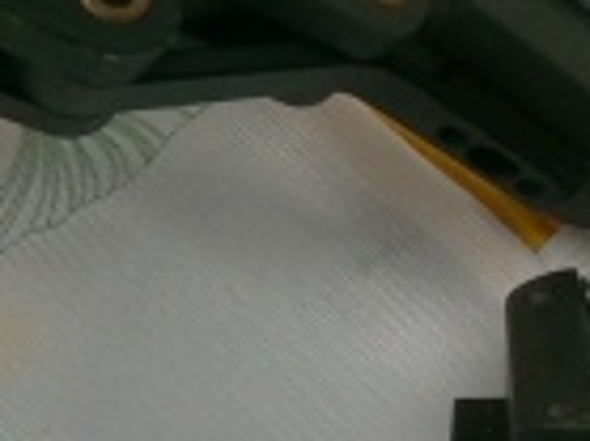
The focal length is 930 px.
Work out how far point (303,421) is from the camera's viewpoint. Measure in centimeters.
11.7cm
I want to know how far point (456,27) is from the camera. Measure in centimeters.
8.8cm
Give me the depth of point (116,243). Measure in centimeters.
13.8cm
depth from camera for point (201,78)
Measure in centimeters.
8.5cm
